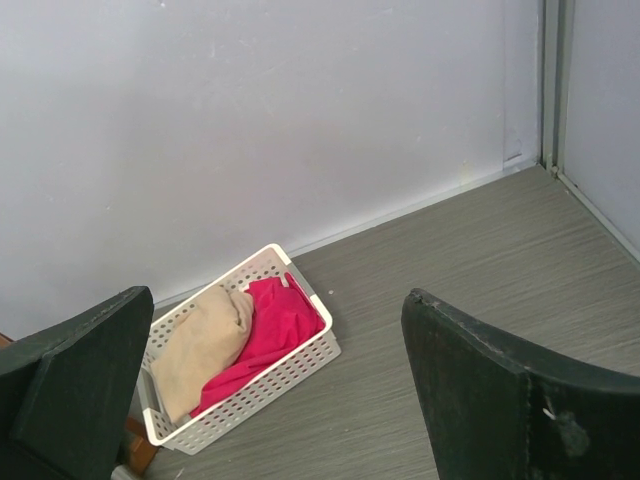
The spot at <638, 300> closer than the spot at <436, 137>?
Yep.
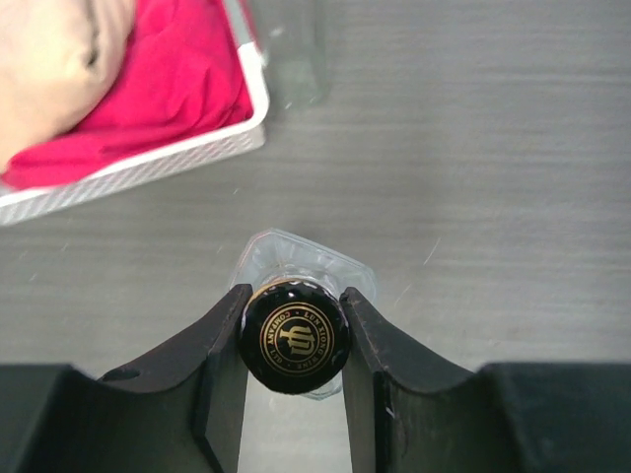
The spot at <275, 339> closer than the spot at <529, 308>?
Yep.
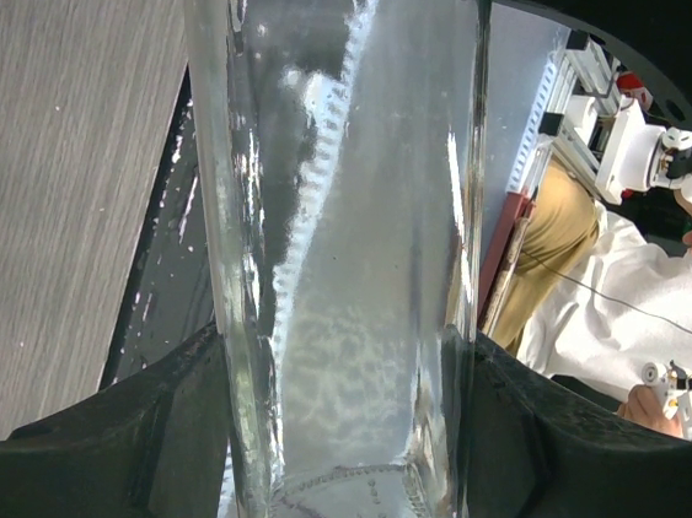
The spot at <664, 278> closer than the spot at <271, 457>?
Nope.
